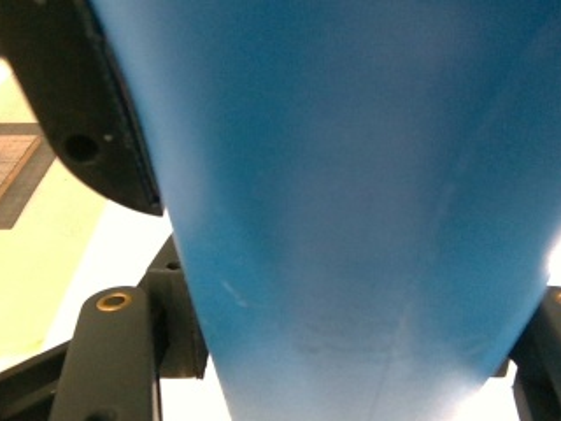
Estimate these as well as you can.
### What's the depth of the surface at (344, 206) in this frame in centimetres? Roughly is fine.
About 4 cm.

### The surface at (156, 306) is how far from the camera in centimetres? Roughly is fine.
I'd estimate 8 cm.

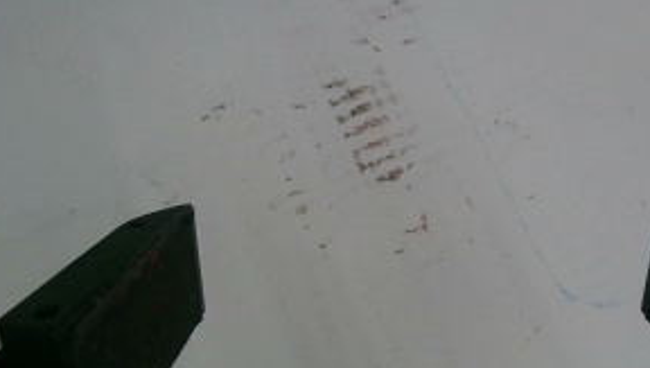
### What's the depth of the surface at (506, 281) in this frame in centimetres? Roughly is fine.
About 26 cm.

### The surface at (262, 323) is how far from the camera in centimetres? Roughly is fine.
I'd estimate 25 cm.

